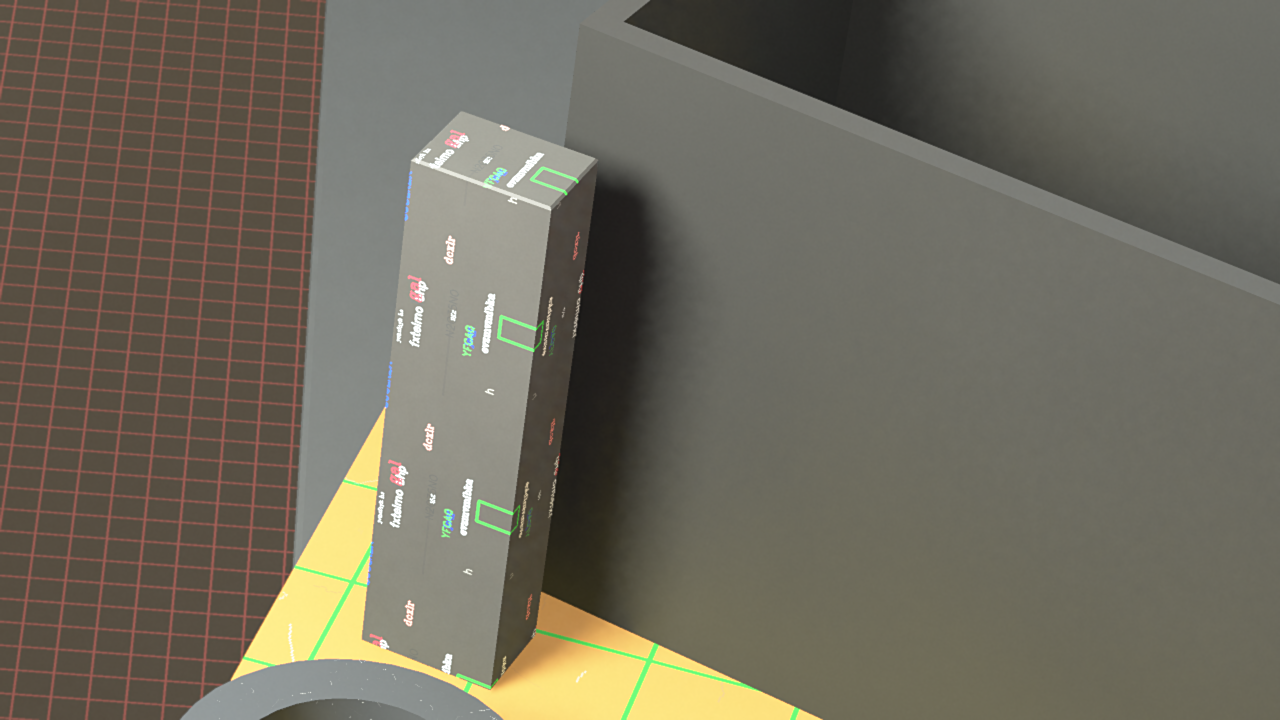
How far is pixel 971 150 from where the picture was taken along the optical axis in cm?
155.8

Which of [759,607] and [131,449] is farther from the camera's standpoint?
[131,449]

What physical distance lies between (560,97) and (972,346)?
43.1 cm

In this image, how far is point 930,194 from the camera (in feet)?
4.380

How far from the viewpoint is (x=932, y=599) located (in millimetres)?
1409

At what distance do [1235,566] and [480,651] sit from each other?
0.255 meters

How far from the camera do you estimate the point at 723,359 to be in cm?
140.6

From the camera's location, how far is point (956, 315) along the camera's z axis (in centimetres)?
135.1

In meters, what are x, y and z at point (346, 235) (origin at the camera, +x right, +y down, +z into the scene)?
(-0.110, -0.047, 1.655)

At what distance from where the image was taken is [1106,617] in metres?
1.377

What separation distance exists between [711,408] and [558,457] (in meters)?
0.053

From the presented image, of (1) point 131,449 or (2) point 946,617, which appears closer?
(2) point 946,617

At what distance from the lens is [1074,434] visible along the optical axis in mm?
1350

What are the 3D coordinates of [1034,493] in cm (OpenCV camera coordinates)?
(12.2, 4.1, 136.8)

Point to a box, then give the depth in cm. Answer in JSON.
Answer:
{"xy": [476, 396], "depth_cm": 138.8}

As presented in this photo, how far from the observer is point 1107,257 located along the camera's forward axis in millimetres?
1313

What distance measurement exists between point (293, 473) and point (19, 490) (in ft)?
0.611

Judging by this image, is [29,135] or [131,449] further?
[29,135]
